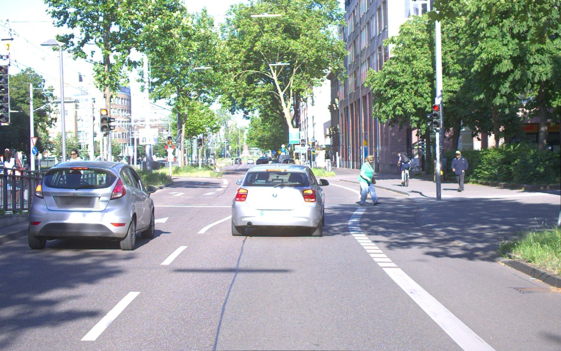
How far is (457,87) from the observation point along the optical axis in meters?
55.1

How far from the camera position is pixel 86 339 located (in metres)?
8.44

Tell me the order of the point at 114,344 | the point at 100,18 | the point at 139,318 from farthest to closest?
the point at 100,18 > the point at 139,318 > the point at 114,344

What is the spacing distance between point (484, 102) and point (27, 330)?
1694 inches

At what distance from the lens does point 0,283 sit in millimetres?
11960

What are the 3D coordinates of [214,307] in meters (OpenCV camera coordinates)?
(-0.67, 1.39, 10.40)

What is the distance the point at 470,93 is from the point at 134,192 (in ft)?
135

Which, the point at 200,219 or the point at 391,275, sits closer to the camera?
the point at 391,275

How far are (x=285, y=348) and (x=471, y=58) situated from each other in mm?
42867

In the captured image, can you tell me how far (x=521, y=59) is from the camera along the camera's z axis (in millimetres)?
41214

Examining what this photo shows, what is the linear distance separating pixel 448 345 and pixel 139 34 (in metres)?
32.9

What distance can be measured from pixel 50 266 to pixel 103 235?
5.42 ft

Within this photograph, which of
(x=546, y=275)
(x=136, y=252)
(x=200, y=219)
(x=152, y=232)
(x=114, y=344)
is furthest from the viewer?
(x=200, y=219)

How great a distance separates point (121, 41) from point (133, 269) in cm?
2628

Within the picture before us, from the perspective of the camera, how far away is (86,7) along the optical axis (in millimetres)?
36987

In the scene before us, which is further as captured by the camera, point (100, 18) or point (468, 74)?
point (468, 74)

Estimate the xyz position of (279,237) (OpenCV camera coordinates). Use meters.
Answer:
(0.01, 1.26, 19.62)

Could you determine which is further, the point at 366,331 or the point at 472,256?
the point at 472,256

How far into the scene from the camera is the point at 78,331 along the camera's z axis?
8.83 m

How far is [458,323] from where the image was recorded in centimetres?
940

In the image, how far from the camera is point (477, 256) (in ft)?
52.6

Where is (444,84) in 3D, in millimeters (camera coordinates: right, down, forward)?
(9264, -4852, 55981)

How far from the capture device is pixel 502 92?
145 ft
